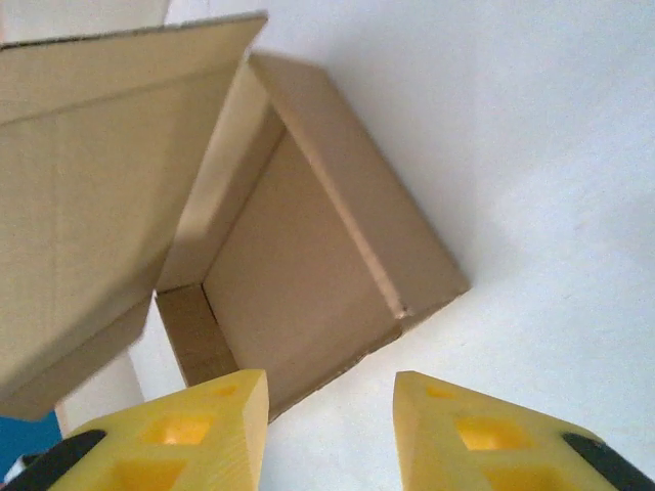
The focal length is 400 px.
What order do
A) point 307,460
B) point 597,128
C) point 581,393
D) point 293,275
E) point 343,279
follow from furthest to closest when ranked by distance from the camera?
point 307,460 > point 293,275 > point 343,279 > point 581,393 > point 597,128

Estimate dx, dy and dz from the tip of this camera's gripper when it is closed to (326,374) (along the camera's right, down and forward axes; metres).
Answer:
(0.000, 0.061, 0.200)

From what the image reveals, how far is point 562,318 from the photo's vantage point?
6.52 inches

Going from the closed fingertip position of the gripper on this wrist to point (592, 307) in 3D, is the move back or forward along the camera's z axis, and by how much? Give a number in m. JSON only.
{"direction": "forward", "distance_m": 0.063}

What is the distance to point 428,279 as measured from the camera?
179 mm

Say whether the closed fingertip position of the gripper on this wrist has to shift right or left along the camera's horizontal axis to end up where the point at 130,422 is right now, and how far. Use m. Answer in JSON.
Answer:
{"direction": "left", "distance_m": 0.034}

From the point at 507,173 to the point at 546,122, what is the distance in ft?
0.081

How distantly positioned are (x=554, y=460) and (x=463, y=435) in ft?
0.050

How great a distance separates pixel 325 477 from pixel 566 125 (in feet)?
0.990

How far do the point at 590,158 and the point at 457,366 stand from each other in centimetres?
11.7

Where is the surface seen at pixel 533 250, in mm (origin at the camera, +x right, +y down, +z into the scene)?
(88, 2, 169)

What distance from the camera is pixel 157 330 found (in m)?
0.596

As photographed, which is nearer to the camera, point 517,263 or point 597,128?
point 597,128

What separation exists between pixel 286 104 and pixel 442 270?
110mm

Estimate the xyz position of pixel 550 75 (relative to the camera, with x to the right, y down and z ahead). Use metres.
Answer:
(0.086, -0.065, 0.153)

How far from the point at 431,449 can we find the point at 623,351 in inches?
5.08

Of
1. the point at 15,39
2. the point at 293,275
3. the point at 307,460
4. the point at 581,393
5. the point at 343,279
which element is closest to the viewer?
the point at 581,393

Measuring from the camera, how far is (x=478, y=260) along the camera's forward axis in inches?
7.45

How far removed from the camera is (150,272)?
34.4 cm

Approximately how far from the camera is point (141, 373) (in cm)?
71.3

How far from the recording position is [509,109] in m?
0.167

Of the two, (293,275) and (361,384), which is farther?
(293,275)

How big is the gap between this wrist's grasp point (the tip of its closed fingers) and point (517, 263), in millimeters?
119

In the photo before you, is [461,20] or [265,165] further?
[265,165]

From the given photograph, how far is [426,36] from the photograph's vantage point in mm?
188

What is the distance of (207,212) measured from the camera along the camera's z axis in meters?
0.325

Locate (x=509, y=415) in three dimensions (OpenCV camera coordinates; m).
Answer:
(0.032, 0.030, 0.070)
